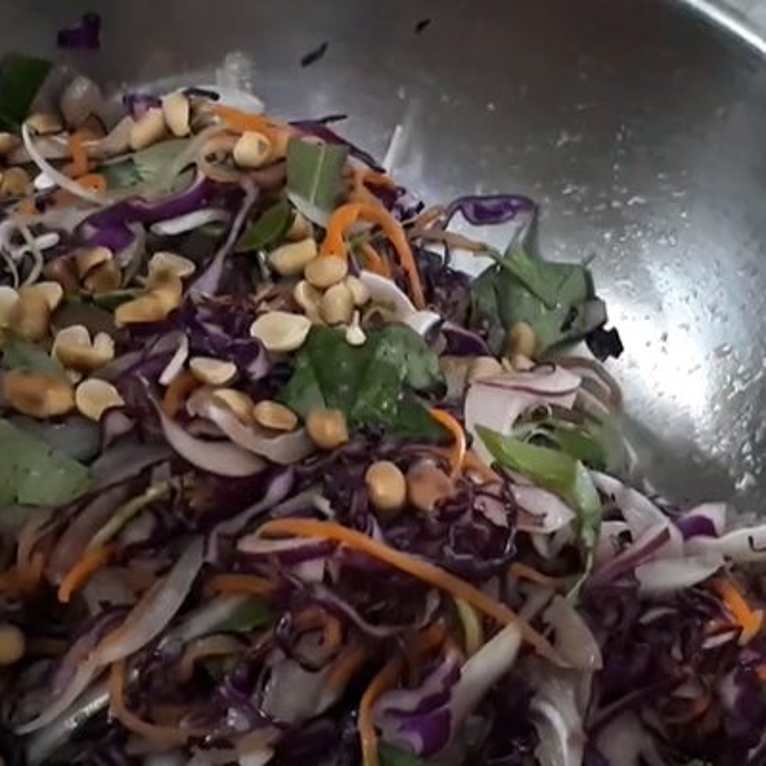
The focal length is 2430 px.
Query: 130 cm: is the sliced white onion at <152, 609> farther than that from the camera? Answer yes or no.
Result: No.
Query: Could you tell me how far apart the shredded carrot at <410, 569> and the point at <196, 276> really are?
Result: 12.1 cm.
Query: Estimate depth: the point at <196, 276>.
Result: 67.6 cm.
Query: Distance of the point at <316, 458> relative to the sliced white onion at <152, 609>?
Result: 6.0 cm.
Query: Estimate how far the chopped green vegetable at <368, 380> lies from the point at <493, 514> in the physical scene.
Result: 5.4 cm.
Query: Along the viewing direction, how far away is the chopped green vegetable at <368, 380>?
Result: 64.0 cm.
